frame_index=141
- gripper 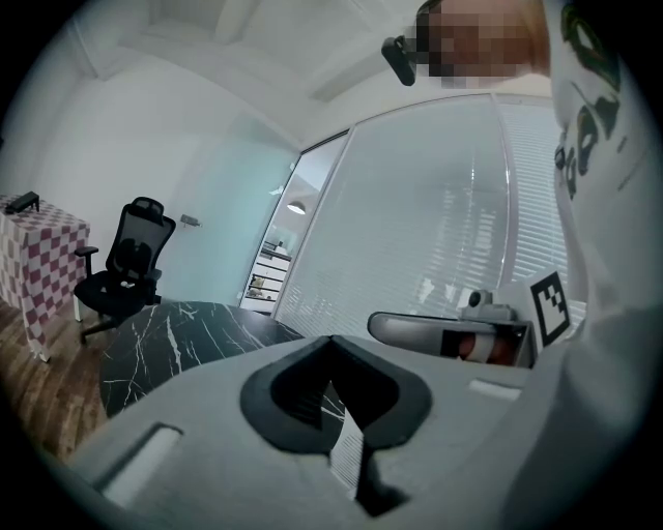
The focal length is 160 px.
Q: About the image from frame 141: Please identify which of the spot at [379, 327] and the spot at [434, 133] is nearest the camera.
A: spot at [379, 327]
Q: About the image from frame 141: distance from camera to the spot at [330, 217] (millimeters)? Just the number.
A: 1022
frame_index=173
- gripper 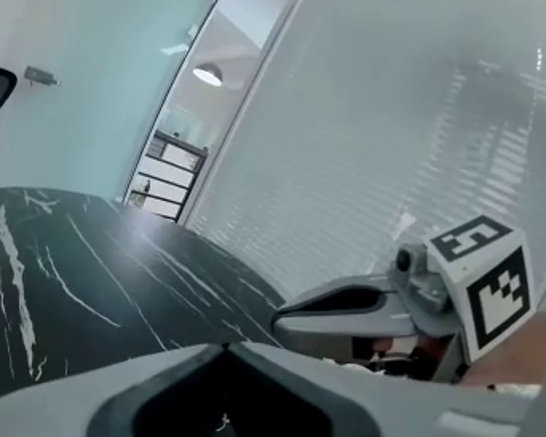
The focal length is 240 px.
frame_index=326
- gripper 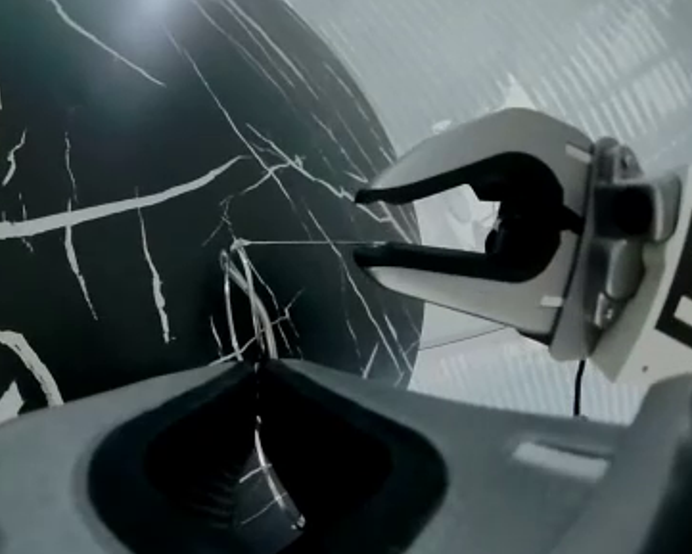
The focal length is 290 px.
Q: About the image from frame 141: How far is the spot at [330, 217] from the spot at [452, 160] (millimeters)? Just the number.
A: 766
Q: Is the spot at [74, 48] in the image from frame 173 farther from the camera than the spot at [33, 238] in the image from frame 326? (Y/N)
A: Y.
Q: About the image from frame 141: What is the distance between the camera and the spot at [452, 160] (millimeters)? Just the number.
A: 562
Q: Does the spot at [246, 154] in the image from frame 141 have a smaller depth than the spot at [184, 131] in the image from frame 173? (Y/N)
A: Y.
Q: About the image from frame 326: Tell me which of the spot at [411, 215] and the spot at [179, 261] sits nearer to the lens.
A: spot at [179, 261]
